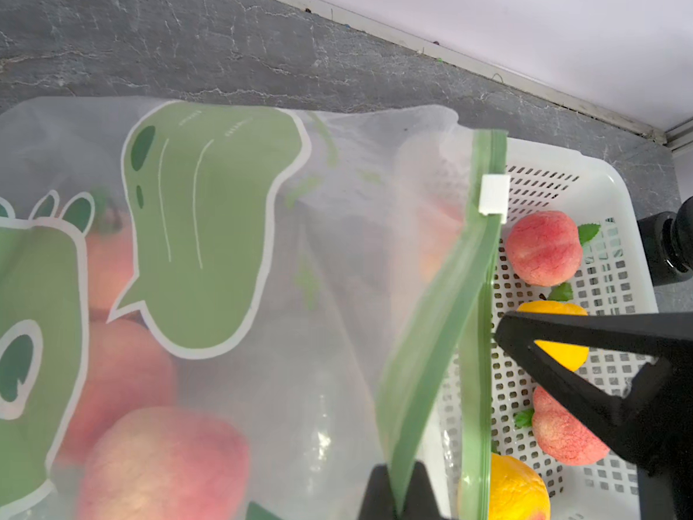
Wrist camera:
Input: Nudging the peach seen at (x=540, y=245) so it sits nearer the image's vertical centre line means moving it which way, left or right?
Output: Left.
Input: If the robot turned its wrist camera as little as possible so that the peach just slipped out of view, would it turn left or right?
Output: Left.
